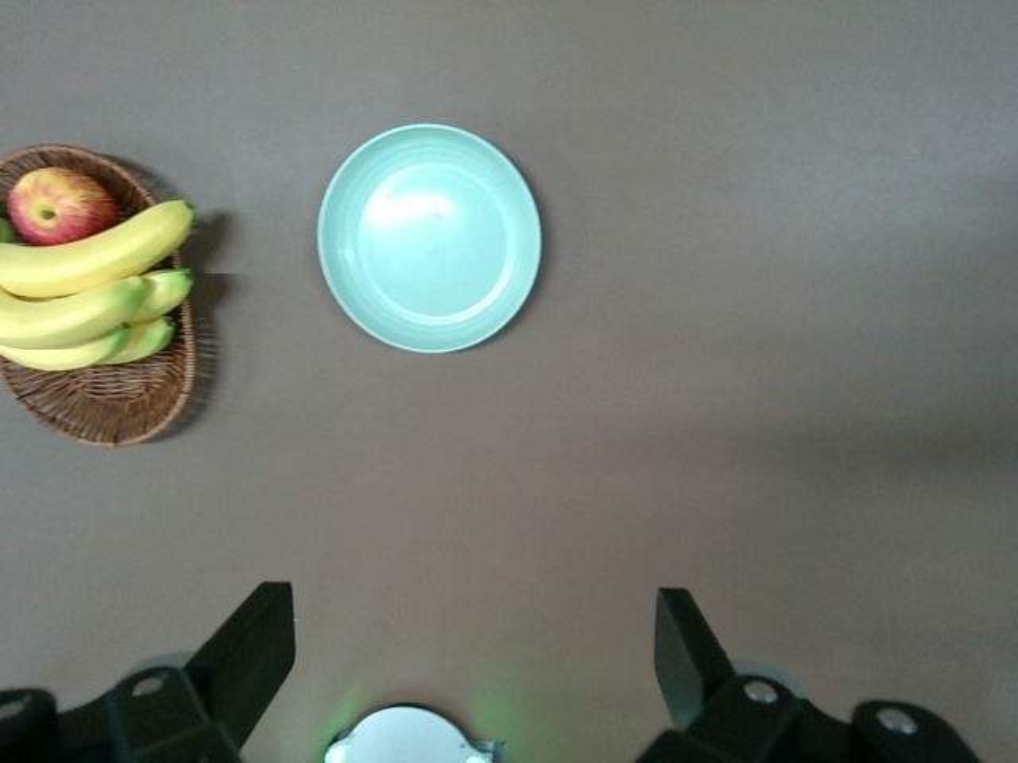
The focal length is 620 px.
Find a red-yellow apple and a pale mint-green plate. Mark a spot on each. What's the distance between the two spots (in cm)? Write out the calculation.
Red-yellow apple: pixel (58, 205), depth ≈ 51.0 cm
Pale mint-green plate: pixel (430, 223), depth ≈ 56.0 cm
Offset in the image plane ≈ 30.4 cm
Depth offset = 56.0 - 51.0 = 5.0 cm
Straight-line distance = √(offset in the image plane² + depth offset²) = √(30.4² + 5.0²) = 30.8 cm
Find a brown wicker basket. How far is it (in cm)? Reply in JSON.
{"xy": [112, 406], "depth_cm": 61.5}
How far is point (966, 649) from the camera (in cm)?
62.9
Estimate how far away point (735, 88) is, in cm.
52.3
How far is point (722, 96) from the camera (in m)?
0.53
